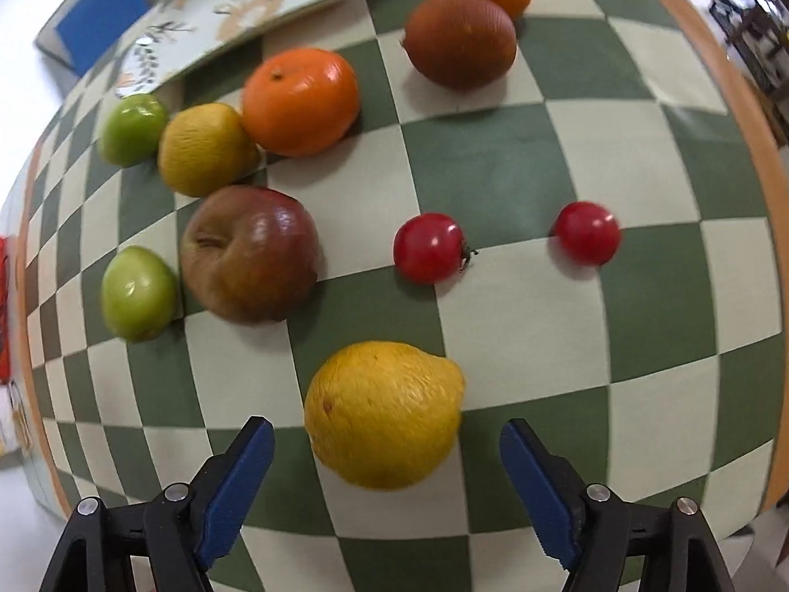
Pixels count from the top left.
**Distance between the yellow lemon near (383, 405) and the dark red fruit near (587, 229) please
[A] 74.7 centimetres [B] 39.3 centimetres [C] 20.7 centimetres [D] 10.9 centimetres**
[D] 10.9 centimetres

**How wide is the yellow lemon near (383, 405), so I know how far to open the claw?
[A] 8.5 centimetres [B] 5.9 centimetres**
[B] 5.9 centimetres

**distance from camera to the yellow lemon near (383, 405)?
[A] 11.6 centimetres [B] 24.9 centimetres [C] 53.3 centimetres [D] 114.3 centimetres**
[A] 11.6 centimetres

